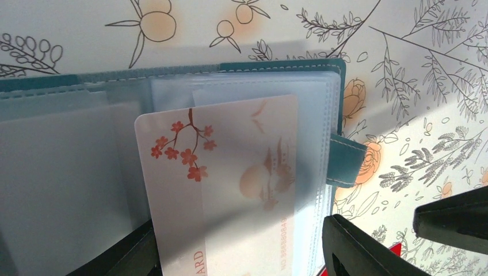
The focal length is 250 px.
how far away is the white VIP card from the gripper's fingertips in x, y and z? use millimeters and camera axes x right, y down, z forward, measuring from the fingertips.
(-11, -31, -16)
